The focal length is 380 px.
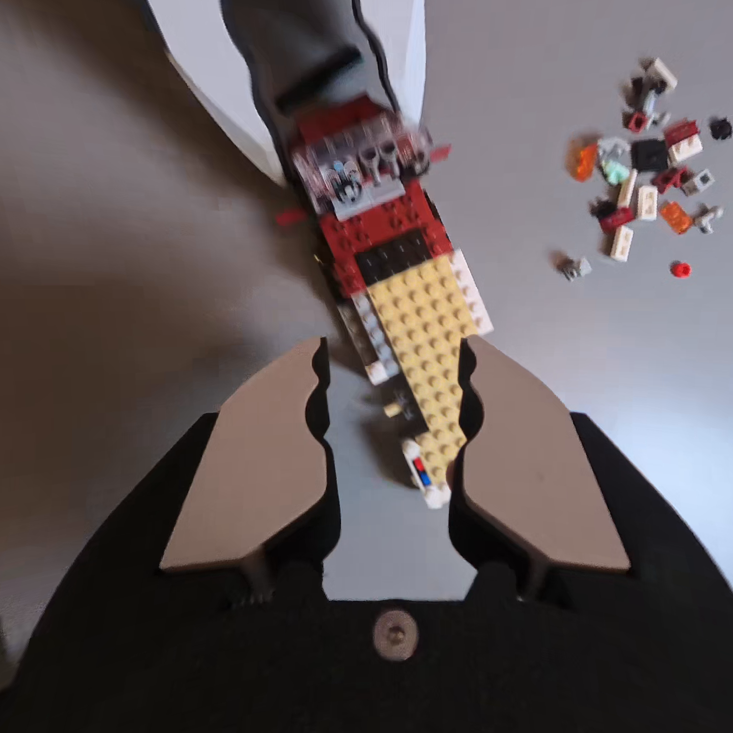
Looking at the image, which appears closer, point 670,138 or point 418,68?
point 418,68

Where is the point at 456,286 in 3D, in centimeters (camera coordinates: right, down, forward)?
(4.2, -3.7, 17.3)

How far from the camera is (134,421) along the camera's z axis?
202 millimetres

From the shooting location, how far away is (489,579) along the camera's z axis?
57mm

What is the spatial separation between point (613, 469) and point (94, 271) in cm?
22.9

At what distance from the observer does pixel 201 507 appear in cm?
7.3

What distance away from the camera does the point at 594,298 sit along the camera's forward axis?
0.652 feet

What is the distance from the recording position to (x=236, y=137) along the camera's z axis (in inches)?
6.19

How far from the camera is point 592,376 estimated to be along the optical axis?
0.201m

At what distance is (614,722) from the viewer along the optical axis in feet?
0.133

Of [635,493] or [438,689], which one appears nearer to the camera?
[438,689]

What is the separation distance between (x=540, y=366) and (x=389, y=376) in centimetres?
8.6

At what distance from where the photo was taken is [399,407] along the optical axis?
0.187 m

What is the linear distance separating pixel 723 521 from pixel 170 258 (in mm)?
332

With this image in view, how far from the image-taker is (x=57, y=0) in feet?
0.619

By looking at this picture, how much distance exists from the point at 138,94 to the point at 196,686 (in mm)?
238

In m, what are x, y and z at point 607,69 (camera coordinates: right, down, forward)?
(0.128, -0.157, 0.191)

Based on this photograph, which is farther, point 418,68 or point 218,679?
point 418,68

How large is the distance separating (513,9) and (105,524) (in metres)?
0.270

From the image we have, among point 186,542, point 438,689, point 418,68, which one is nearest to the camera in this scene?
point 438,689

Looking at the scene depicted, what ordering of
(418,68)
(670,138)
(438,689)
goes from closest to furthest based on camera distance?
(438,689) → (418,68) → (670,138)

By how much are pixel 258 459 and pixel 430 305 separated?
11.6cm

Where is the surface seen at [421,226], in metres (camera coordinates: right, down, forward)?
(0.025, -0.062, 0.169)
